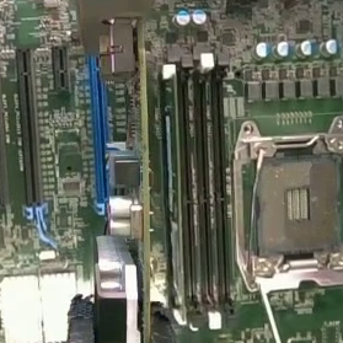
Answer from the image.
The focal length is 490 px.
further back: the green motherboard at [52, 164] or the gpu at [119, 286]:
The green motherboard
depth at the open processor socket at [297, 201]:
30.6 centimetres
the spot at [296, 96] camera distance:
29.9 centimetres
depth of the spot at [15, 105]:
27.0 centimetres
